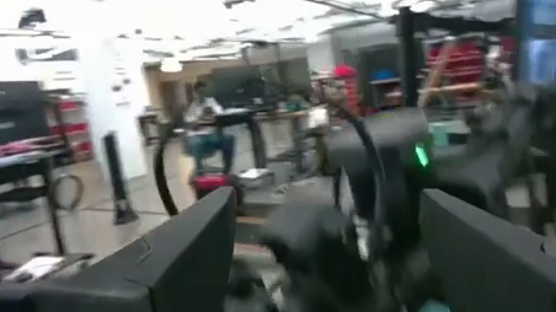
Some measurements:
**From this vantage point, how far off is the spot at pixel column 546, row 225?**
30.9 in.

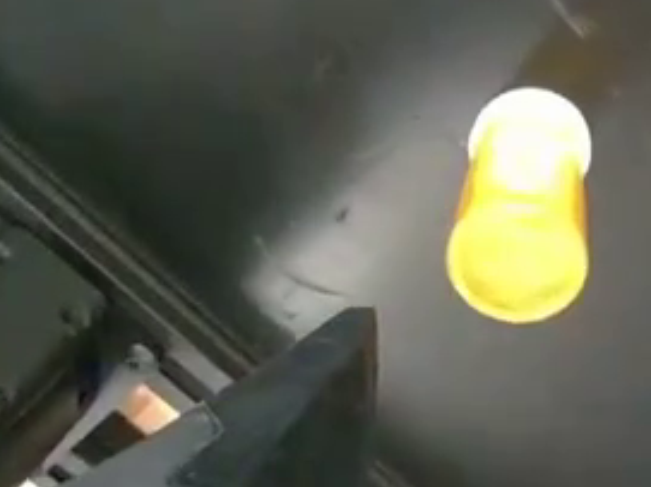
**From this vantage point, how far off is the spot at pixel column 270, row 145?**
8.1 in.

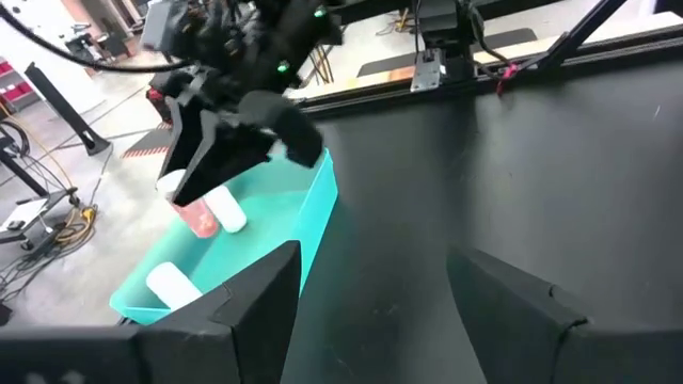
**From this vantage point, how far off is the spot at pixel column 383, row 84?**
27.0 in.

